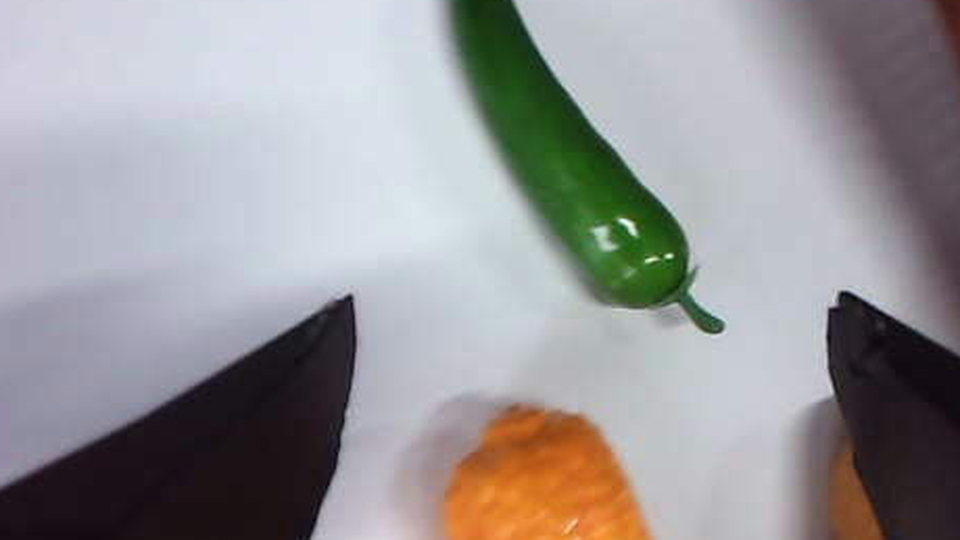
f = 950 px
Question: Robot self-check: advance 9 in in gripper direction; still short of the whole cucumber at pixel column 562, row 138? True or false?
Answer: False

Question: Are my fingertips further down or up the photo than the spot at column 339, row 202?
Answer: In the photo, the fingertips appear further down.

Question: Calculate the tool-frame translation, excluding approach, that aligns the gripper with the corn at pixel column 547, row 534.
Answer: In the end effector's frame, pointing the fingers straight at the corn at pixel column 547, row 534 calls for a shift of 1.0 cm to the left and 8.9 cm down.

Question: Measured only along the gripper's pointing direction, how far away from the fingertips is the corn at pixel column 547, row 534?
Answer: Still 5.6 cm.

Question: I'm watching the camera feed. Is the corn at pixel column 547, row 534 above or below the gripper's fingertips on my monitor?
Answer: In the camera image, the corn at pixel column 547, row 534 is below the gripper's fingertips.

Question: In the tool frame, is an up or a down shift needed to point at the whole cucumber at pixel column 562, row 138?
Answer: To aim directly at the whole cucumber at pixel column 562, row 138, the end effector must shift, in its own frame, down.

